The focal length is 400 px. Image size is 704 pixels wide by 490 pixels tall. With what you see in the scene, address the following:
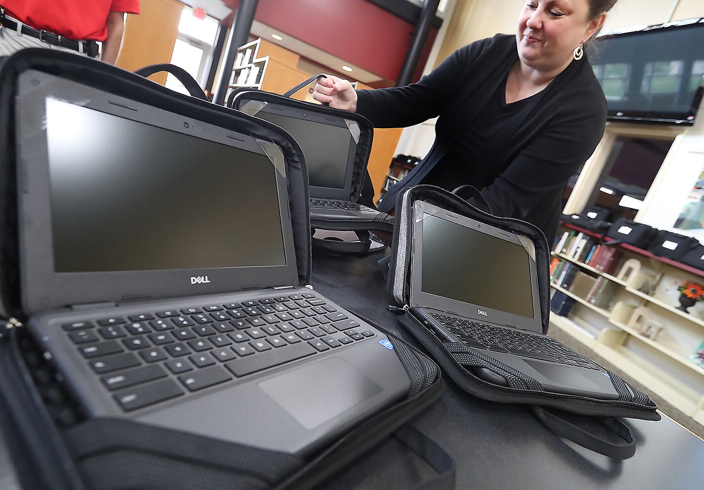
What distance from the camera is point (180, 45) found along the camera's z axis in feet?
20.2

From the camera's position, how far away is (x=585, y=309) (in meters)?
3.65

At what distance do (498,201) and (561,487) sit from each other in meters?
0.70

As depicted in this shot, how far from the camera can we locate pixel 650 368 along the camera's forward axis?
3089 millimetres

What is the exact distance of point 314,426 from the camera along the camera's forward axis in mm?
308

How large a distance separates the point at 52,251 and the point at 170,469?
0.73 ft

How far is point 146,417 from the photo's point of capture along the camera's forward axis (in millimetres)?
256

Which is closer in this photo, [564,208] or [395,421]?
[395,421]

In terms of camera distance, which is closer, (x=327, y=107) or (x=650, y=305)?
(x=327, y=107)

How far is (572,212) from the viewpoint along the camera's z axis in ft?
12.8

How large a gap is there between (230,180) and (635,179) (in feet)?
13.0

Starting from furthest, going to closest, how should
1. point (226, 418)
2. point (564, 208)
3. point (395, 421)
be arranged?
point (564, 208) > point (395, 421) > point (226, 418)

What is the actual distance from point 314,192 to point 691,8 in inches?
155

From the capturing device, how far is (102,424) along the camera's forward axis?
0.76 feet

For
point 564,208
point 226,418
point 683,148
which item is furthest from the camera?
point 564,208

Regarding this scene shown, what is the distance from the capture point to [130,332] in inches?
13.1

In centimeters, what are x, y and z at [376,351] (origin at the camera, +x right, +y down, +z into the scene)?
(3, 12, 46)

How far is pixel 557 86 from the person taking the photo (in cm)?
103

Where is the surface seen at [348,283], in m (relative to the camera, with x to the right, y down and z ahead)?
(-0.01, 0.07, 0.78)

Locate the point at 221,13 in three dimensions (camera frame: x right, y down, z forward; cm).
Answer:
(-178, -317, 529)

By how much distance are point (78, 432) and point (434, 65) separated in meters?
6.96

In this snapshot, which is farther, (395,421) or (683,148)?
(683,148)

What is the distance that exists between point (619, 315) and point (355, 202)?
3.03 metres
